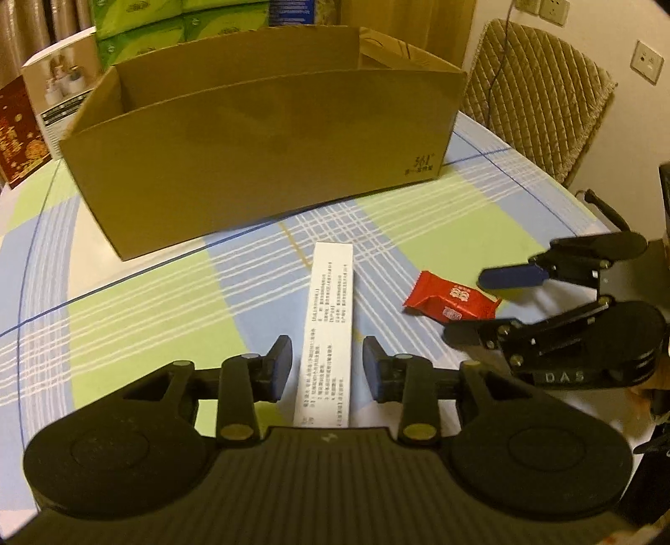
<question>camera to the spot at pixel x=163, y=74 distance pls
Report lengths in metres.</question>
<answer>0.293</answer>
<question>Estimate depth: the spot at pixel x=544, y=378. Report lengths in metres.</question>
<answer>0.124</answer>
<question>In this picture, how far from the camera is the spot at pixel x=497, y=405 in metres?</question>
<answer>0.064</answer>
<question>Depth reading at the spot at pixel x=390, y=145 in metres?</question>
<answer>0.267</answer>
<question>ok so the spot at pixel x=168, y=198 and the spot at pixel x=464, y=265, which one is further away from the camera in this shot</question>
<answer>spot at pixel x=464, y=265</answer>
<question>Find the depth of the spot at pixel x=145, y=198. Report lengths in metres.</question>
<answer>0.206</answer>
